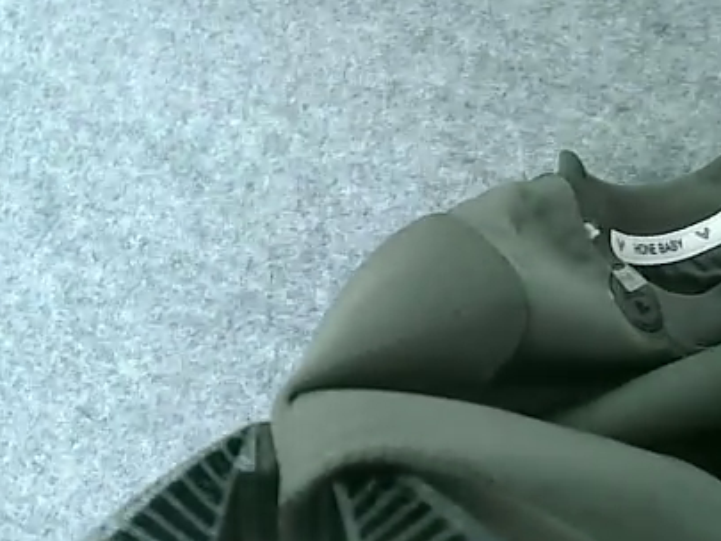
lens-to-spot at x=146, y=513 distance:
104 millimeters
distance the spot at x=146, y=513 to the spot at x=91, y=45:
322 millimeters
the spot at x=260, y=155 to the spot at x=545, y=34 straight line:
128 millimeters
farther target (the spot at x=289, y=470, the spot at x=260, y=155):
the spot at x=260, y=155
